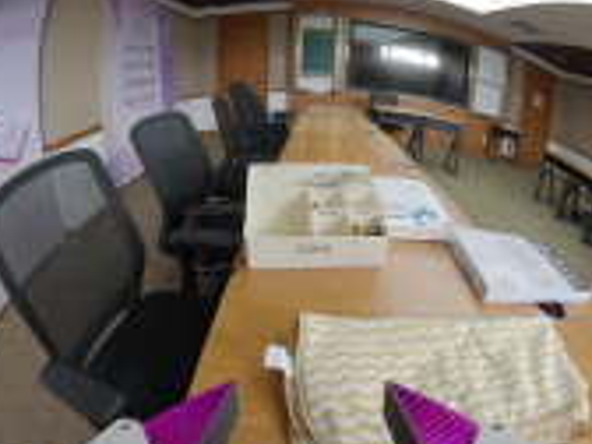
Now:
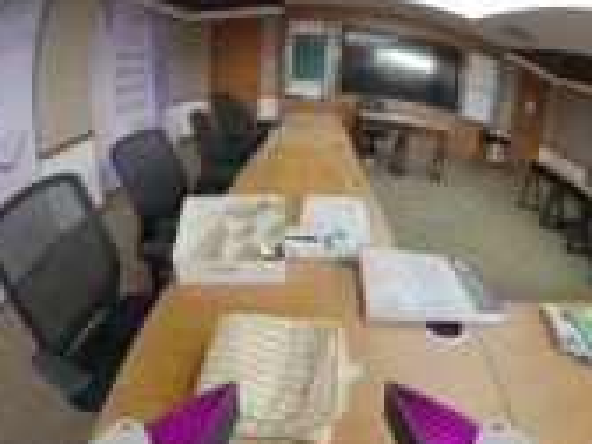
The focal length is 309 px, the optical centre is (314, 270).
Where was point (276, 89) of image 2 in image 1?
[285, 85]
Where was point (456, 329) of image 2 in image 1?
[558, 308]
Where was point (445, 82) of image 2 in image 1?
[454, 76]
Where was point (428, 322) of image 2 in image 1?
[536, 302]
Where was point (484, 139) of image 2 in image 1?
[494, 132]
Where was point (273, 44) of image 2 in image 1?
[281, 39]
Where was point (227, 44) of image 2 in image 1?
[234, 39]
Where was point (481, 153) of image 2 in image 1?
[491, 146]
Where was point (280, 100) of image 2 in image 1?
[290, 95]
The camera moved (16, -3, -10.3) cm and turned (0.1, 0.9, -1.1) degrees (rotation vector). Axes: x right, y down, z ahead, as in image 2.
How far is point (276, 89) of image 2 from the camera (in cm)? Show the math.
Match in image 1: (285, 85)
Lens distortion: too large to triangulate
Depth by eye: about 485.2 cm
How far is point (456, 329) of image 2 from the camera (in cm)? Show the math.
Match in image 1: (558, 308)
Lens distortion: too large to triangulate
Depth by eye: about 50.9 cm
